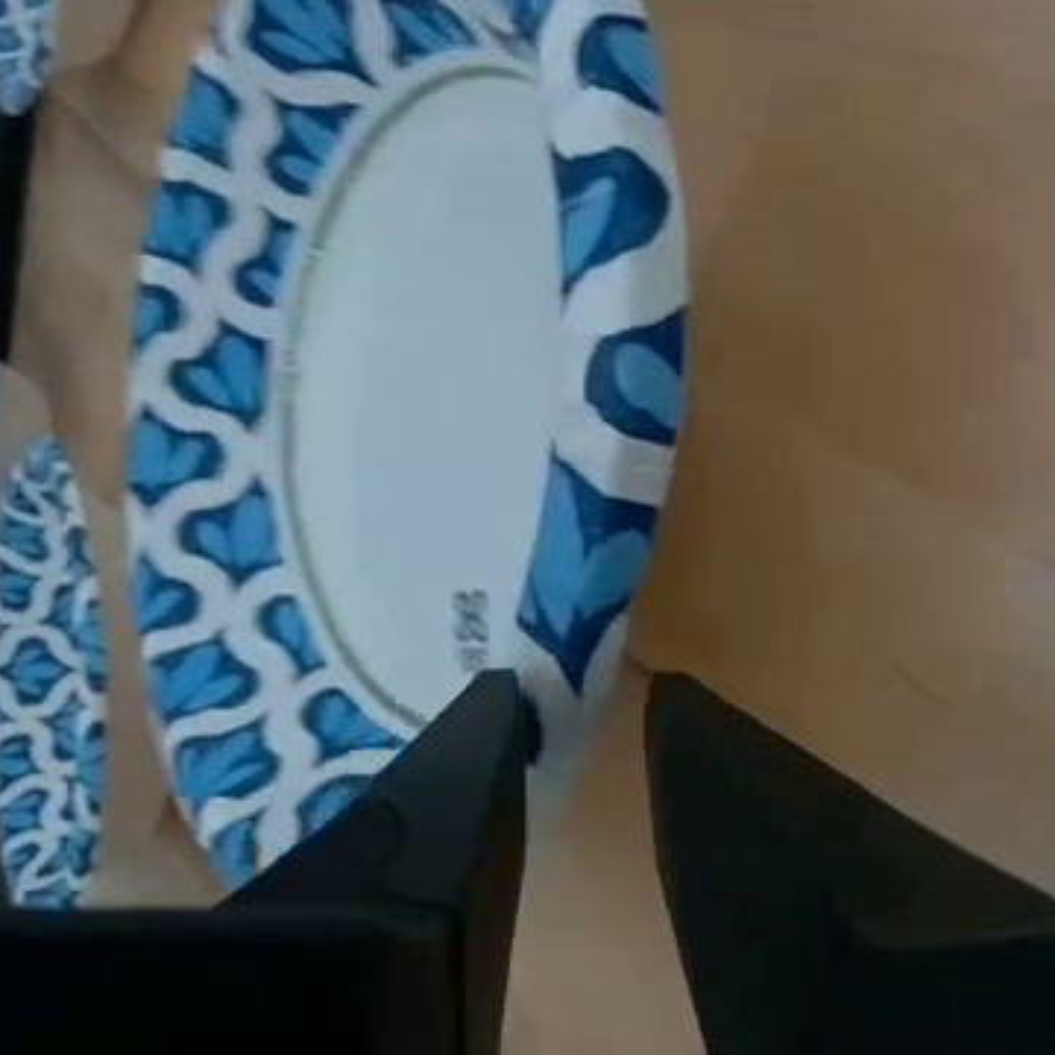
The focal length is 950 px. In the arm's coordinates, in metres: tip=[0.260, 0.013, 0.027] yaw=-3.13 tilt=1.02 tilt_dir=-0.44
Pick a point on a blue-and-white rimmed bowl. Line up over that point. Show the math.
Blue-and-white rimmed bowl: pixel (408, 361)
Spot straight below the gripper: (803, 670)
Gap right in the image ≈ -0.074 m
Gap up in the image ≈ 0.052 m
Image right, in the arm's axes = (cos(yaw), sin(yaw)) = (cos(-3.13), sin(-3.13)) = (-1.000, -0.012)
Image up, in the arm's axes = (-sin(yaw), cos(yaw)) = (0.012, -1.000)
Move = gap right · image right + gap up · image up = -0.074 · (-1.000, -0.012) + 0.052 · (0.012, -1.000) = (0.075, -0.051) m
Goal = tip + move = (0.260, 0.013) + (0.075, -0.051) = (0.335, -0.038) m
Distance to move = √(0.075² + (-0.051)²) = 0.091 m
Already lined up (within 0.02 m)? 0.091 ≥ 0.02, so no
